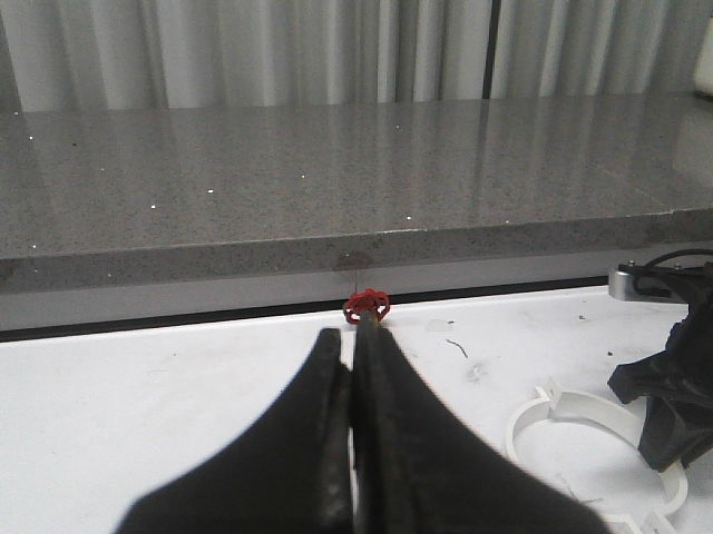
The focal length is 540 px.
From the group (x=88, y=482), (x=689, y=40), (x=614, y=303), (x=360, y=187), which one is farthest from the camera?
(x=689, y=40)

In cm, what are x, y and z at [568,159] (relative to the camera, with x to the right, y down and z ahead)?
(31.6, -12.4, 82.3)

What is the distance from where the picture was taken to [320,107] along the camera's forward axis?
45.46 inches

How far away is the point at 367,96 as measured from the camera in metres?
1.21

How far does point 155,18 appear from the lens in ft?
3.47

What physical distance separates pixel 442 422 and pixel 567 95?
4.315 feet

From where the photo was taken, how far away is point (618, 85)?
4.255ft

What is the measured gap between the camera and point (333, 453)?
7.5cm

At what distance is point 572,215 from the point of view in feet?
2.08

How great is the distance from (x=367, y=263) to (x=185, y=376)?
0.22m

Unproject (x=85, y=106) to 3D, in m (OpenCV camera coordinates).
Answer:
(-0.557, -0.279, 1.126)

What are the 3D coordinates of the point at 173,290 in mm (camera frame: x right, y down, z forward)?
(-198, 52, 589)

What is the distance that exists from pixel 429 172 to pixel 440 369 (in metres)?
0.32

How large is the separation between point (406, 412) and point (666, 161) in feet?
2.83

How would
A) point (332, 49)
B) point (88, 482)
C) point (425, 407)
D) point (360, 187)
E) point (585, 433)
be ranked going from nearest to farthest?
point (425, 407) < point (88, 482) < point (585, 433) < point (360, 187) < point (332, 49)

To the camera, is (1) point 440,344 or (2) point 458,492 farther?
(1) point 440,344

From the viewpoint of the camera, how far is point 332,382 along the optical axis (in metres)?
0.10

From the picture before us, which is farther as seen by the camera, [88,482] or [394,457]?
[88,482]

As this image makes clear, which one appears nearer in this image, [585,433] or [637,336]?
[585,433]

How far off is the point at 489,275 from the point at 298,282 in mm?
226

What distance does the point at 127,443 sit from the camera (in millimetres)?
453

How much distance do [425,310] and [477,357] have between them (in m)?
0.10

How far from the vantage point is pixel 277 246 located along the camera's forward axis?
22.92 inches
